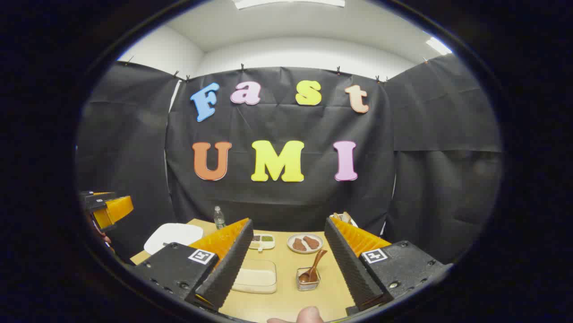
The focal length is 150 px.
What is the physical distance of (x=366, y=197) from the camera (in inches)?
36.70

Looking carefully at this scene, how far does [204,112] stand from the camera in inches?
35.63

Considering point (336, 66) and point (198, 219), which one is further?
point (336, 66)

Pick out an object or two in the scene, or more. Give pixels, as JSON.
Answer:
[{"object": "small chopstick holder", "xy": [307, 279]}, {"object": "shallow rice container", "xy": [255, 276]}]

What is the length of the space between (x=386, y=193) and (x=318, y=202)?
0.584m

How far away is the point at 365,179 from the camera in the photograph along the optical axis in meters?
0.942

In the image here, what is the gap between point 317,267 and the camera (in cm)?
47.9

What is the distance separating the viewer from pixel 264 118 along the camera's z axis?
976 millimetres

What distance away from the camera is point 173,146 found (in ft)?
2.651

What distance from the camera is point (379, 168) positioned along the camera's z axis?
940 mm

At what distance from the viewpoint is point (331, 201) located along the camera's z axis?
36.85 inches

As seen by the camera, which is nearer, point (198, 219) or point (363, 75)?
point (198, 219)

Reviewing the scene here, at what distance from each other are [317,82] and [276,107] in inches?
17.47

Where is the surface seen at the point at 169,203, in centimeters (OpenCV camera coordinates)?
(-92.6, 35.3, 80.6)

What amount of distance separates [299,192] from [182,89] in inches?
53.89

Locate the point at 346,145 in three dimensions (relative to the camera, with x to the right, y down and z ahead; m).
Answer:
(0.429, -0.157, 0.961)

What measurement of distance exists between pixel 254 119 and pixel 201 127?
1.375 ft
